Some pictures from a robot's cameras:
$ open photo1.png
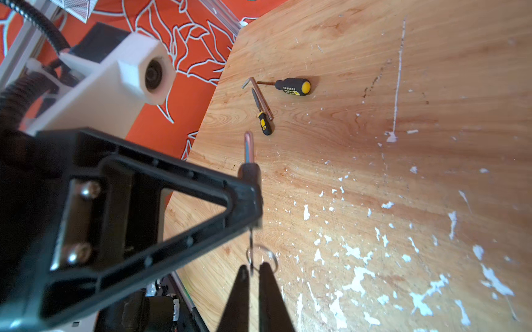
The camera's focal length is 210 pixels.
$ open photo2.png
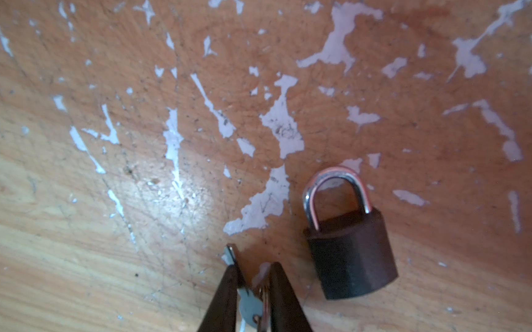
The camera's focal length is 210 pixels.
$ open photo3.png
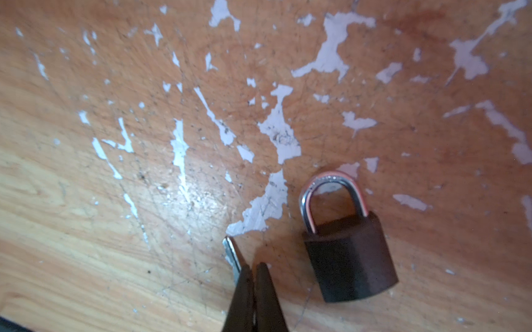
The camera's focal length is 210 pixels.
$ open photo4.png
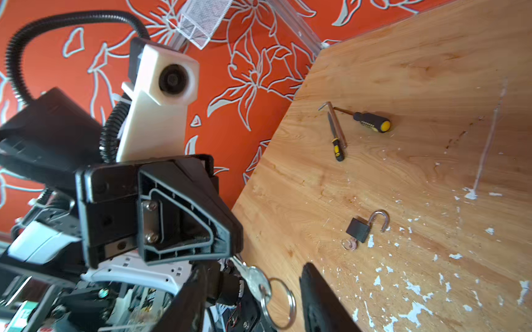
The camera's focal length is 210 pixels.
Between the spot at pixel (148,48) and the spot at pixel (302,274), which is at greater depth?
the spot at pixel (148,48)
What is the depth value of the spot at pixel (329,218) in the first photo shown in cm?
~28cm
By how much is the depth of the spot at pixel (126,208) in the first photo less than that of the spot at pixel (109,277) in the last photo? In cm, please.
31cm
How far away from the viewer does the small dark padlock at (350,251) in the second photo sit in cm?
~9cm
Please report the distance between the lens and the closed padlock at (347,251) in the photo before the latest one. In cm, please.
~9cm
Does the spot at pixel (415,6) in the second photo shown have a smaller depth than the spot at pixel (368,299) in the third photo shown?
yes
